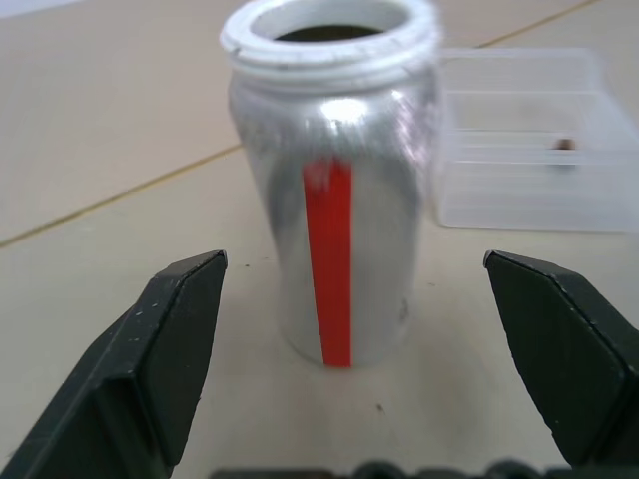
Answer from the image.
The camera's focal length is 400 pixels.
camera depth of the spot at pixel (366, 368): 13.4 cm
lens-to-spot at pixel (20, 240) distance: 19.0 cm
larger camera distance the spot at pixel (574, 302) or the spot at pixel (44, 225): the spot at pixel (44, 225)
distance from camera to the spot at pixel (330, 452): 11.8 cm
the spot at pixel (174, 454) depth value: 6.5 cm
dist the spot at pixel (550, 19) to the spot at pixel (20, 240): 45.4 cm
d(the spot at pixel (574, 302), the spot at pixel (174, 454)): 7.5 cm
the spot at pixel (550, 19) camera range: 36.6 cm
